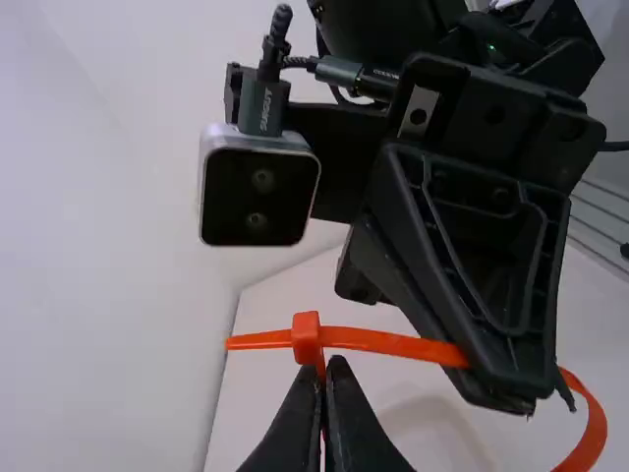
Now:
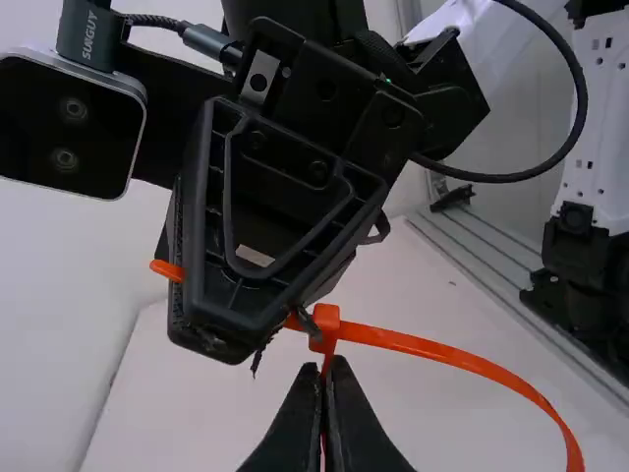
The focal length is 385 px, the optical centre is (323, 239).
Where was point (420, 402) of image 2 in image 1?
hidden
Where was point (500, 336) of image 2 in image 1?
[606, 299]
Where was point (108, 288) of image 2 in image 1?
[213, 277]
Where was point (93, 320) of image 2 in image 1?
[205, 305]
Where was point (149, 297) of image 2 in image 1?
[247, 280]
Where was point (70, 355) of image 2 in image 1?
[191, 335]
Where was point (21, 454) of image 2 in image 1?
[169, 414]
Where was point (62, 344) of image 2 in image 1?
[184, 326]
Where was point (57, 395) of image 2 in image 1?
[186, 369]
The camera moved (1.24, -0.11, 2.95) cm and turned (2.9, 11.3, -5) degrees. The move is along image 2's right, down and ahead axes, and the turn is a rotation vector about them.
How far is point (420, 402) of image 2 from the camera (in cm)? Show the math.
Match in image 1: hidden, so can't triangulate
Depth: about 48.9 cm
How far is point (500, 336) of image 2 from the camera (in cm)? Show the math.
Match in image 1: (606, 299)
Lens distortion: small
Without the rotation = (606, 299) rotated by (-2.9, -11.3, 5) degrees = (499, 330)
Shift in y = 330 - 336 = -6 px, too small to triangulate
Depth: about 54.6 cm
